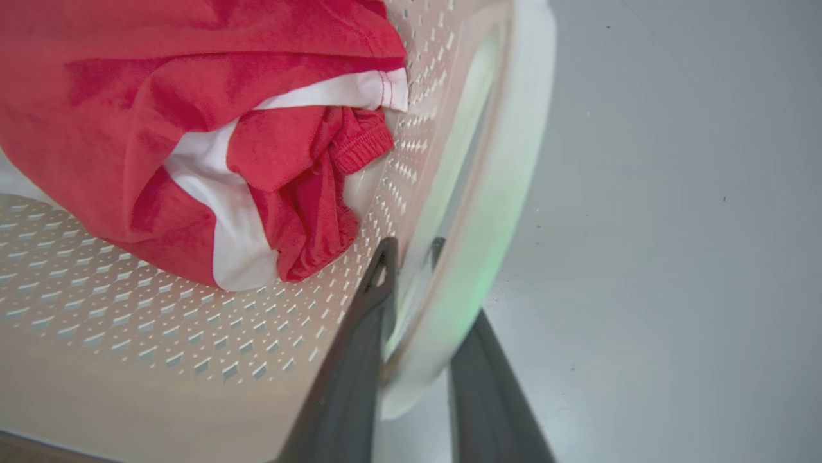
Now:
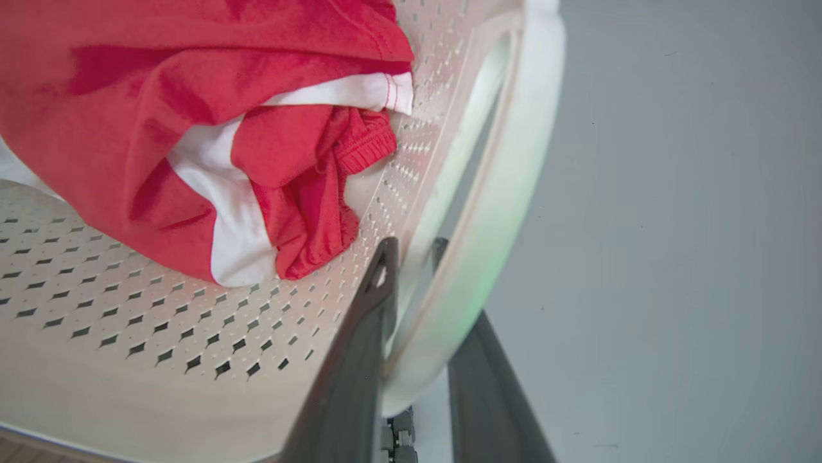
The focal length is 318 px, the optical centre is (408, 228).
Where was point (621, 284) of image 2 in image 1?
[695, 298]
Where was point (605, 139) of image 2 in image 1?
[635, 56]
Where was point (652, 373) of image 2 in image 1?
[747, 406]
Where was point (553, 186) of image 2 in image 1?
[557, 164]
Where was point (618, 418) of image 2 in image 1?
out of view
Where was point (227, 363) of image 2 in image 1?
moved
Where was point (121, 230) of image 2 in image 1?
moved
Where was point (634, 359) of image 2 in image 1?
[721, 396]
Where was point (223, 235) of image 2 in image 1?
moved
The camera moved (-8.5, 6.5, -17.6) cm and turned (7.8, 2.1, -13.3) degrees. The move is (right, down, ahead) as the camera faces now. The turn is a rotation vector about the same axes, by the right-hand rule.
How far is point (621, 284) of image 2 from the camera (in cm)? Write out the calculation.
In image 1: (695, 298)
Lens distortion: too large to triangulate
Depth by eye ≈ 41.7 cm
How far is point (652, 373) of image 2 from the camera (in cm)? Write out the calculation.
In image 1: (747, 406)
Lens distortion: too large to triangulate
Depth by eye ≈ 42.9 cm
